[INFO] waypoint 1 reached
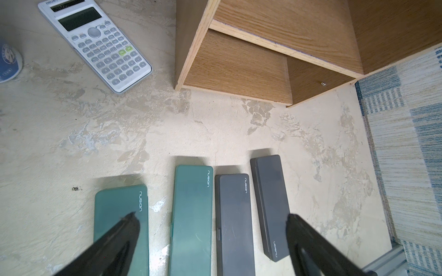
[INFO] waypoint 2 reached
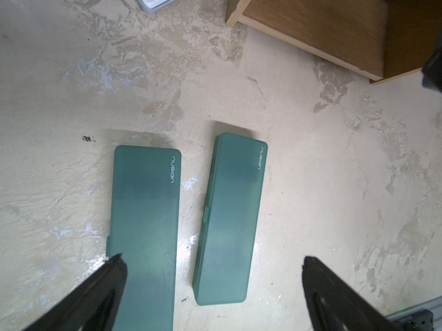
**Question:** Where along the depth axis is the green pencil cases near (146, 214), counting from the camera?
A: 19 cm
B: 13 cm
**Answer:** A

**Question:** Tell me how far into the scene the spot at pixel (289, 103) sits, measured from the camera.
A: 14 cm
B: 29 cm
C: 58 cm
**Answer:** B

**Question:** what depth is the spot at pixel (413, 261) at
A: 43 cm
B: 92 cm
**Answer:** A

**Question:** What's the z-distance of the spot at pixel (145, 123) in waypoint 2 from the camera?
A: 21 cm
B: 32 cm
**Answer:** A

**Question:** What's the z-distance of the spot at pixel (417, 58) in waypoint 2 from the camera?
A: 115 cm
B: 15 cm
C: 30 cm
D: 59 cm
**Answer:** C

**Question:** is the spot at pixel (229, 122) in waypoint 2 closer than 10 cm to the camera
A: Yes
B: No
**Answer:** B

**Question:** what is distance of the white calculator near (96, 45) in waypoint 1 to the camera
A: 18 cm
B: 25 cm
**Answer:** B

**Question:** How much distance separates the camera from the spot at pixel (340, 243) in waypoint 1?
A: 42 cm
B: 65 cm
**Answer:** A

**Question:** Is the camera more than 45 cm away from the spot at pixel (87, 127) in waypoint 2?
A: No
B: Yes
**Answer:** A

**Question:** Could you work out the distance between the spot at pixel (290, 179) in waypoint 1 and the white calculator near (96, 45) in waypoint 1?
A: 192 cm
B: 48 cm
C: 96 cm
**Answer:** B

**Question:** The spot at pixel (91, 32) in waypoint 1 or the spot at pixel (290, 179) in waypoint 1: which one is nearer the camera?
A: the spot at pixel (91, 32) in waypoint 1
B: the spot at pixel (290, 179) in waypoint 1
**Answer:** A

